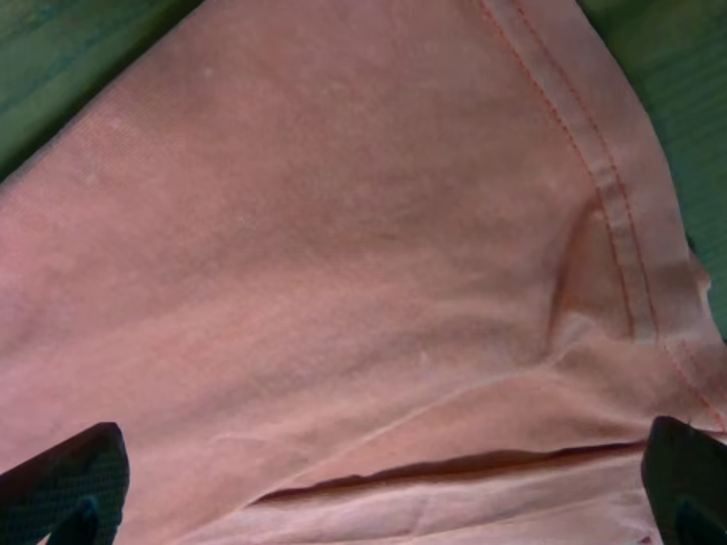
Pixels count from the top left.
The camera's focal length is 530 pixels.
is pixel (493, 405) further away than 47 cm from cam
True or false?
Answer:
false
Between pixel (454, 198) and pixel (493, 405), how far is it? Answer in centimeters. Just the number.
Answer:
8.6
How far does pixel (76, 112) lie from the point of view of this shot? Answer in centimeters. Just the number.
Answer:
13.9
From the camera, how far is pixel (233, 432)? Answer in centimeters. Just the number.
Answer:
20.1
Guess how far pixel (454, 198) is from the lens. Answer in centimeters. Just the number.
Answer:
15.1
